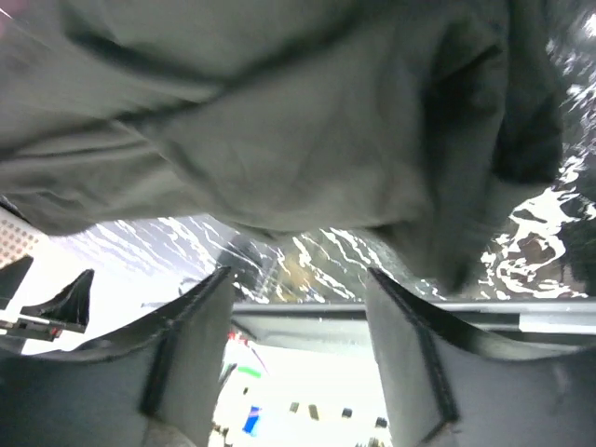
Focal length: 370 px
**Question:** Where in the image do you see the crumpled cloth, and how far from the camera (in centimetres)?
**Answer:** [278, 131], 18.1cm

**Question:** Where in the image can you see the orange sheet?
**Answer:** orange sheet not visible

